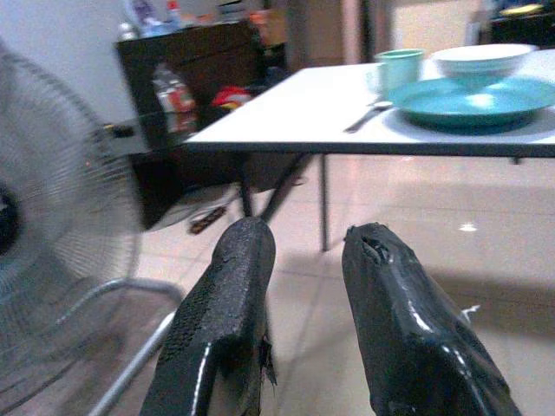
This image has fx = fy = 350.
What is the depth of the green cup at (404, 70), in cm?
60.0
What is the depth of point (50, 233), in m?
0.478
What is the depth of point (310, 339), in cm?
99.2
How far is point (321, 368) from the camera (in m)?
0.914
